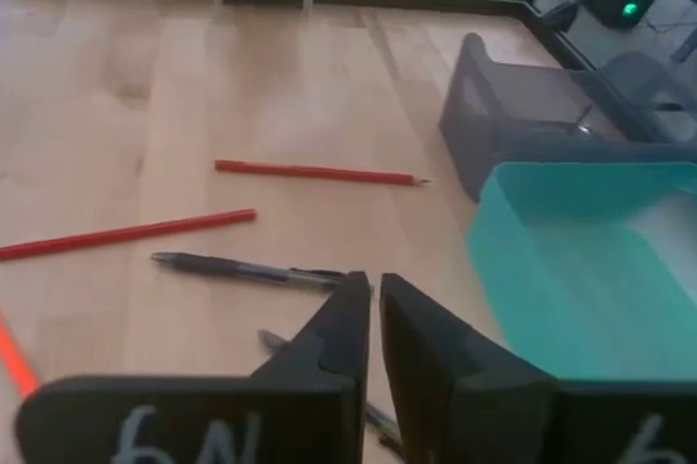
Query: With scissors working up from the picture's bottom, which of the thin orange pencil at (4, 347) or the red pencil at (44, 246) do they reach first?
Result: the thin orange pencil
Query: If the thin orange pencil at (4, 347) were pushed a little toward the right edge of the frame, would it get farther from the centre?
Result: no
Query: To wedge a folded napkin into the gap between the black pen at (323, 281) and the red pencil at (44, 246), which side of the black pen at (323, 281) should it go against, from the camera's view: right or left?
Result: left
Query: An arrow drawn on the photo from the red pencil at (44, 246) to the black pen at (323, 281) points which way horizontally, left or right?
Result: right
